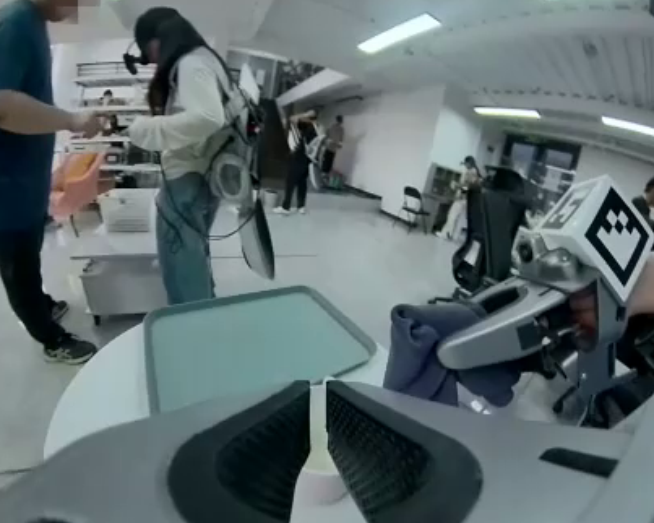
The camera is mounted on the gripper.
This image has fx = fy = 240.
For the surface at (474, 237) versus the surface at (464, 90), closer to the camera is the surface at (474, 237).
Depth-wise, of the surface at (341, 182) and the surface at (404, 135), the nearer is the surface at (404, 135).
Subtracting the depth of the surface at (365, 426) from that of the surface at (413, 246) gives 3.19 metres.
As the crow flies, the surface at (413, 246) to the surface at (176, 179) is 3.05 metres.
